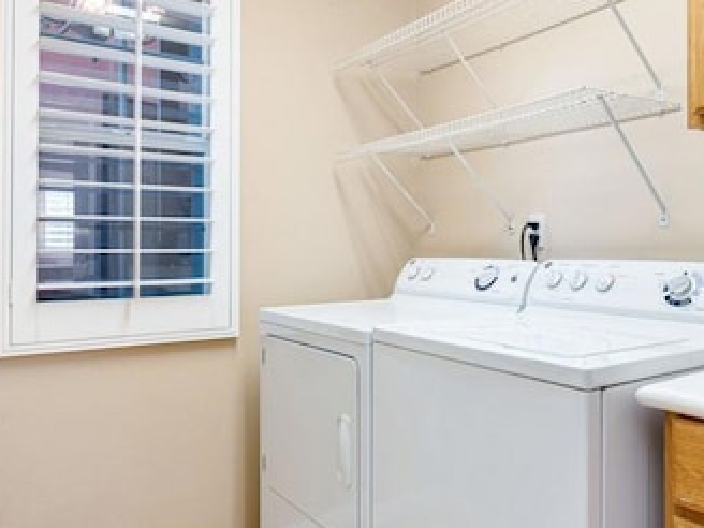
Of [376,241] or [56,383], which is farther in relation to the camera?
[376,241]

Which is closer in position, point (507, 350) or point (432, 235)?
point (507, 350)

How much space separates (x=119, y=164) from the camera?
2.19m

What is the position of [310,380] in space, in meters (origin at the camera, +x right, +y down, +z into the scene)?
(-0.11, 0.34, 1.91)

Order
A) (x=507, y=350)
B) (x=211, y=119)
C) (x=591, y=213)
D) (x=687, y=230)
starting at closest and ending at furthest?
(x=507, y=350) < (x=687, y=230) < (x=591, y=213) < (x=211, y=119)

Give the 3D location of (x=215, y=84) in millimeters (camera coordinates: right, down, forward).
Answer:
(-458, -630, 2331)

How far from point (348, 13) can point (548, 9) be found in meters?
0.94

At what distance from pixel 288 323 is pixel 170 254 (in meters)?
0.52

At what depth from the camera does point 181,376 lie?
2.34 meters

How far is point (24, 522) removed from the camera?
6.99ft

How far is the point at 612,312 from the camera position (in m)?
1.60

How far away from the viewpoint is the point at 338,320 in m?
1.87

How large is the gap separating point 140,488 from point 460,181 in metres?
1.59

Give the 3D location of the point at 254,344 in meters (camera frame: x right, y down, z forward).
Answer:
(-0.34, 0.29, 2.45)

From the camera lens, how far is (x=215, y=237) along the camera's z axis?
234cm

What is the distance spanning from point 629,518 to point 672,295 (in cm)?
61

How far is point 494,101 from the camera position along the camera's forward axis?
2341 millimetres

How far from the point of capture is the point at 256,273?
2.45 metres

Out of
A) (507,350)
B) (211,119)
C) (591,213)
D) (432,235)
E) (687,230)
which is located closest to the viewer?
(507,350)

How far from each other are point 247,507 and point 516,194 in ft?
5.00

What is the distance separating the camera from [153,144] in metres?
2.23

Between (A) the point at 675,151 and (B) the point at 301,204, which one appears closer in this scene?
(A) the point at 675,151

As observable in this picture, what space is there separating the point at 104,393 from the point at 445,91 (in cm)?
169
